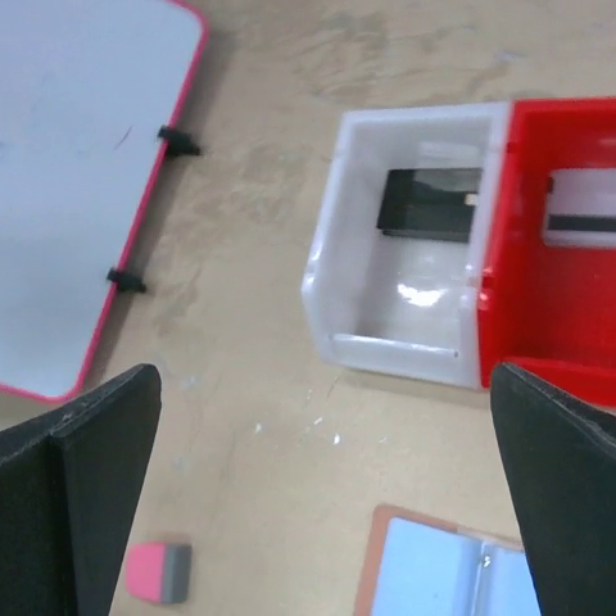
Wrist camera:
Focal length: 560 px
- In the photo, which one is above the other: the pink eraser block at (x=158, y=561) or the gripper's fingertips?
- The gripper's fingertips appear above the pink eraser block at (x=158, y=561) in the photo.
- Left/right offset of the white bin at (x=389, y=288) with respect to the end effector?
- 4.8 centimetres right, more or less.
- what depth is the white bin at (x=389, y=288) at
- The depth is 44.1 centimetres.
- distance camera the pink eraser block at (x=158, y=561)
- 43.9 centimetres or so.
